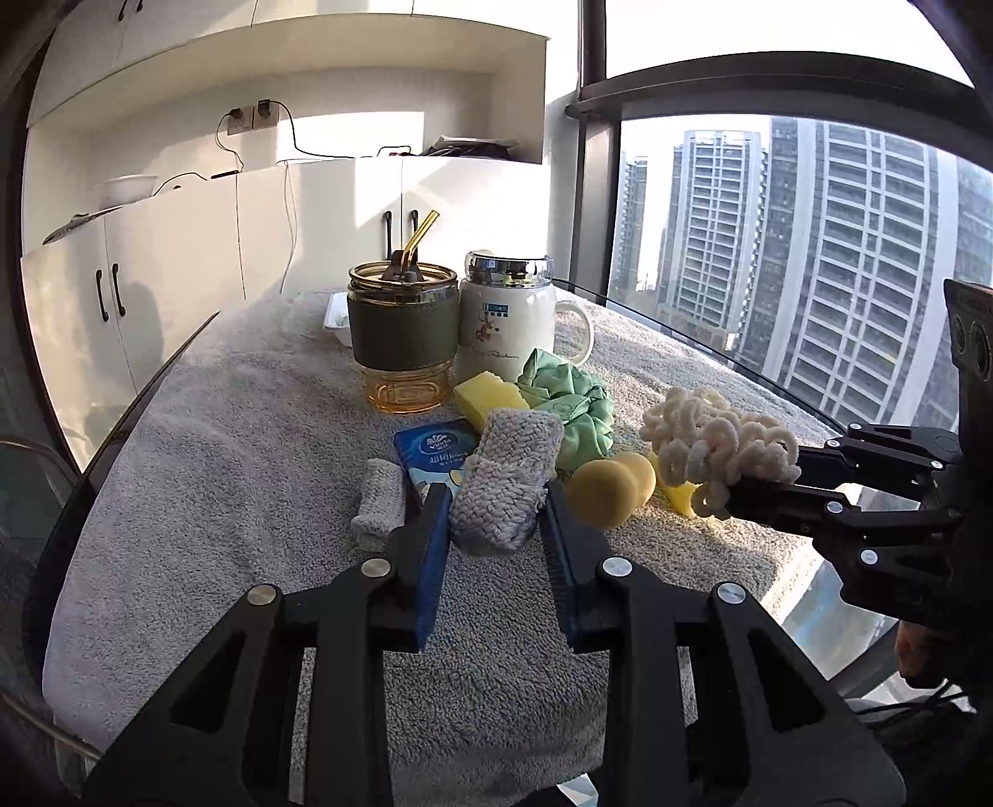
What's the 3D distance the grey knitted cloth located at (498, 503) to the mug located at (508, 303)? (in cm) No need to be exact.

21 centimeters

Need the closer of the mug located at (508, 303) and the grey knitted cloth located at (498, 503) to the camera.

the grey knitted cloth

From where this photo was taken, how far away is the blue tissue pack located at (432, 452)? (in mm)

218 millimeters

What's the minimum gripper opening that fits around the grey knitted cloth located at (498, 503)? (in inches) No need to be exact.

1 inch

